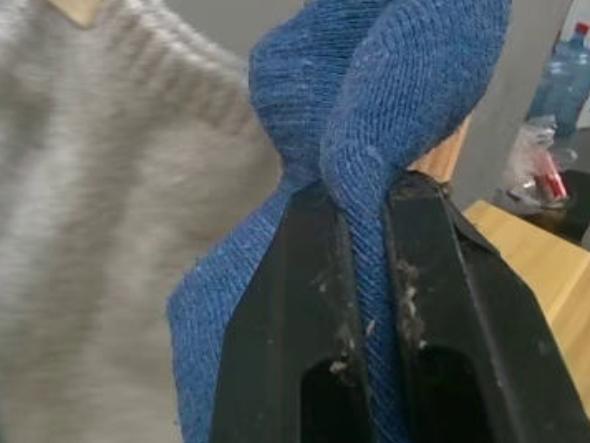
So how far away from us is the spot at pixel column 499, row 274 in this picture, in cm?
The depth is 7.5 centimeters.
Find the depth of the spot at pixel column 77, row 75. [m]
Maybe 0.165 meters.
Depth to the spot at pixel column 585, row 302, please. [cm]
It's 42.5 centimeters away.
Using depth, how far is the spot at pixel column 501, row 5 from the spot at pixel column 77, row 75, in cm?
They're about 11.0 centimeters apart.
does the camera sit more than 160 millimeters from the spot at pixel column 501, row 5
no
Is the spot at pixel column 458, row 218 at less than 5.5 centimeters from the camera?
no
